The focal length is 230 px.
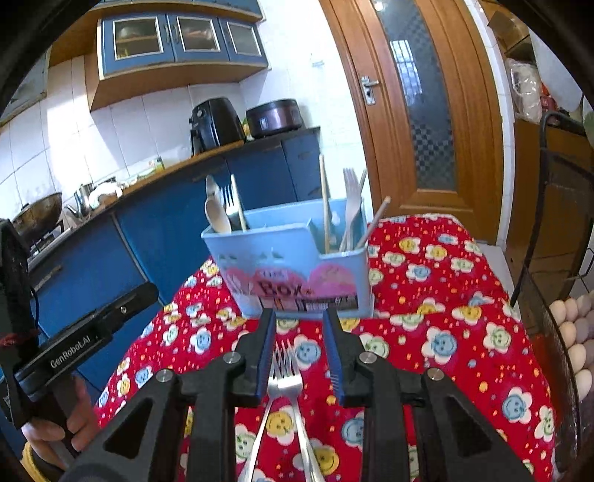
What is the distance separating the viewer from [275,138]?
972mm

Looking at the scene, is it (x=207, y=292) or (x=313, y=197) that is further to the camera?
(x=313, y=197)

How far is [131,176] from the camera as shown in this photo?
861 millimetres

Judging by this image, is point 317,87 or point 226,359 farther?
point 317,87

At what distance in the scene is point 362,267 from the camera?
0.733 ft

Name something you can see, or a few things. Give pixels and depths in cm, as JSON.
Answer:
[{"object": "light blue utensil box", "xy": [293, 267], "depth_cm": 23.5}, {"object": "red flowered cloth", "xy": [427, 304], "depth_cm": 24.9}]

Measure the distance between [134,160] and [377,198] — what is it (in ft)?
4.710

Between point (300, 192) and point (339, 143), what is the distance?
439mm

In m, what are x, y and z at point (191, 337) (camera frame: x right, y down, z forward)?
(-0.154, 0.117, 0.290)

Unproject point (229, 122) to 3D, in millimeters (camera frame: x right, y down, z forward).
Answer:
(-334, -665, 939)

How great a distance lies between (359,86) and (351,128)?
279mm

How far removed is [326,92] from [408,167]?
672mm

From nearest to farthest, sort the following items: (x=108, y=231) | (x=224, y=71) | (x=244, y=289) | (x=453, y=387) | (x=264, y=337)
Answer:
1. (x=453, y=387)
2. (x=264, y=337)
3. (x=244, y=289)
4. (x=108, y=231)
5. (x=224, y=71)

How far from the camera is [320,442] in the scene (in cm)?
14.9

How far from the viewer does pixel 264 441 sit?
0.158m

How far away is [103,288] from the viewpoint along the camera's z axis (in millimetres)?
457

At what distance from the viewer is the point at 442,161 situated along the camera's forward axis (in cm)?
102.4

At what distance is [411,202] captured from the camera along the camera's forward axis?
1.268 m
